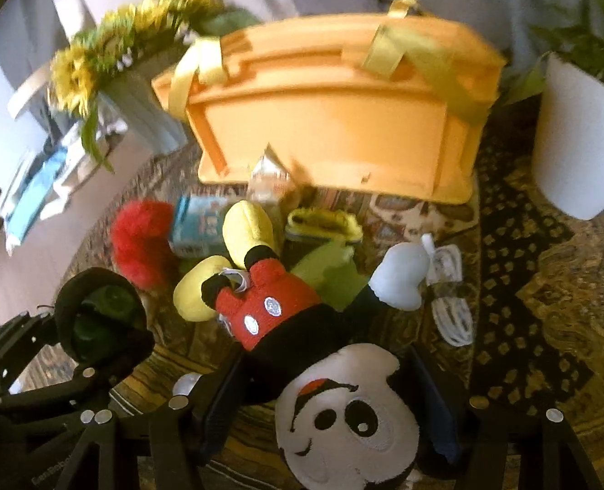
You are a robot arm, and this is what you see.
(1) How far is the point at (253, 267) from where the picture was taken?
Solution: approximately 11.9 cm
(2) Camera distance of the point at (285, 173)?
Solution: approximately 22.8 cm
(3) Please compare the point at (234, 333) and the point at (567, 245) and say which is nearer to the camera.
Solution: the point at (234, 333)
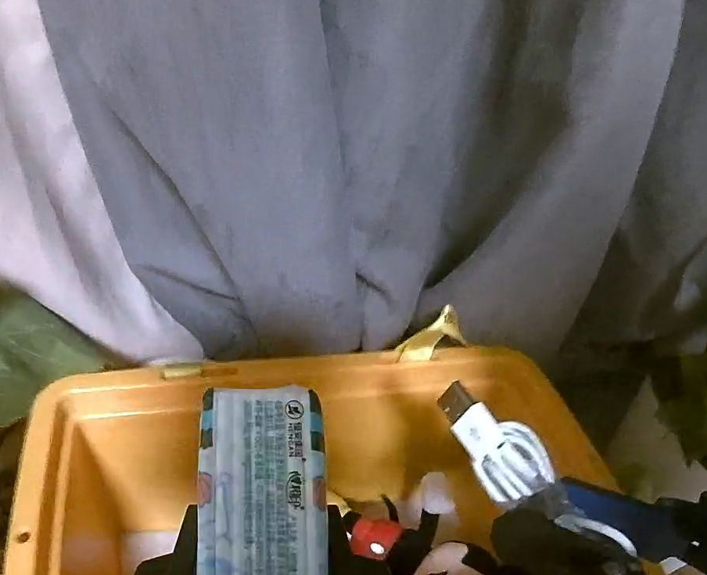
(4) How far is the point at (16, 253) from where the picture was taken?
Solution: approximately 21.4 cm
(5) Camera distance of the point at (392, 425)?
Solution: approximately 28.5 cm
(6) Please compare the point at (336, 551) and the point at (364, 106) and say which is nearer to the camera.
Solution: the point at (336, 551)
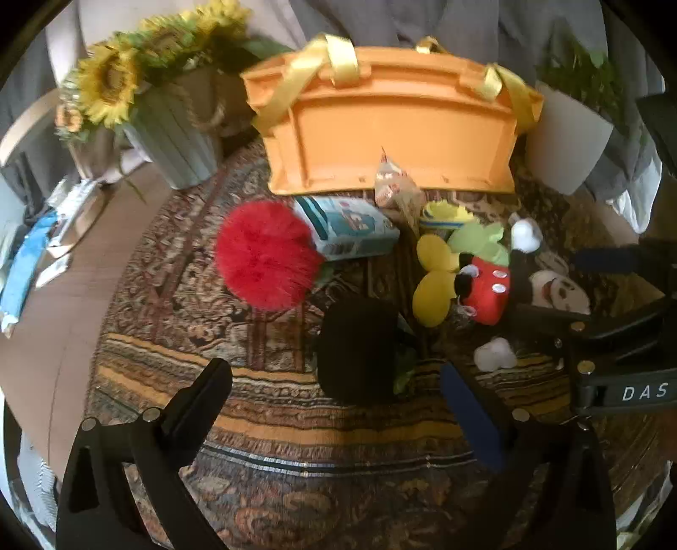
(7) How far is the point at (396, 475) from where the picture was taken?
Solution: approximately 12.5 cm
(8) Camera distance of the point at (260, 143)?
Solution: approximately 36.1 cm
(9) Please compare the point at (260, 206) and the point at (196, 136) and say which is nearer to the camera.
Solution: the point at (260, 206)
